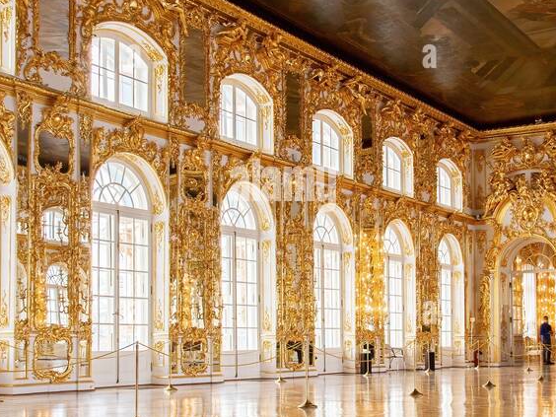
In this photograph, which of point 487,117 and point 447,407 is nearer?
point 447,407

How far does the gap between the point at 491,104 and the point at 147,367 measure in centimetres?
1595

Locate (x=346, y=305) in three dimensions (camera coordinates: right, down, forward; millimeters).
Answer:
(1784, 2519, 23511)

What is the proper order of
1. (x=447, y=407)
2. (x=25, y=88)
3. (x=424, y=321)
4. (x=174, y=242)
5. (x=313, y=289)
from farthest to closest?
(x=424, y=321), (x=313, y=289), (x=174, y=242), (x=25, y=88), (x=447, y=407)

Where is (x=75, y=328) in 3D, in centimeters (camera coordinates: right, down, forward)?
(-341, 203, 1526)

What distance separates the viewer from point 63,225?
15.2 m

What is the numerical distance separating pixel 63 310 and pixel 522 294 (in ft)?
62.1

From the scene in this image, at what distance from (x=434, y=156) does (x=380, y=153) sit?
152 inches

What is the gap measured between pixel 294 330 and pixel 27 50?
919 cm

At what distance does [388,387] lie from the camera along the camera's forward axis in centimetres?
1674

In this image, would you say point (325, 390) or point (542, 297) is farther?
point (542, 297)

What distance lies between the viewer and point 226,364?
19.0 meters

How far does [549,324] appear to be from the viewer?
92.8 feet

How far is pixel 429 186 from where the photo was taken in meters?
27.8

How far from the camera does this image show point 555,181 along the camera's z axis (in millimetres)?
29264

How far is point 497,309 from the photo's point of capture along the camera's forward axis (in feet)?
97.8

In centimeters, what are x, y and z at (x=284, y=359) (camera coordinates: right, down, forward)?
(15, 340, 2034)

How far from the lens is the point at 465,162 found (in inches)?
1204

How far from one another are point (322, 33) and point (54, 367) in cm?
1119

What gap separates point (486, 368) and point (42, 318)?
54.1ft

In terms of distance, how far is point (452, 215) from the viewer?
95.4 ft

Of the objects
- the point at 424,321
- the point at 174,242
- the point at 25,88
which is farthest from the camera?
the point at 424,321

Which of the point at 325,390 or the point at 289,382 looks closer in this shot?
the point at 325,390
